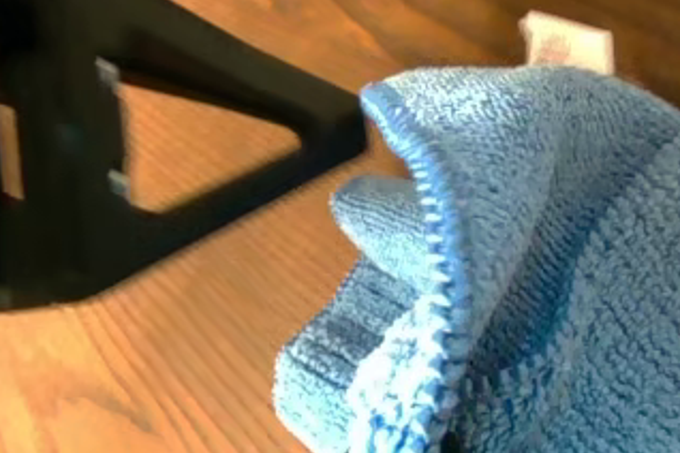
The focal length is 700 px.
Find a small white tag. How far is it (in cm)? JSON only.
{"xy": [572, 43], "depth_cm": 22.8}
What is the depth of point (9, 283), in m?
0.12
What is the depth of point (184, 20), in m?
0.14
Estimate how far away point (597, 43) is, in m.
0.22
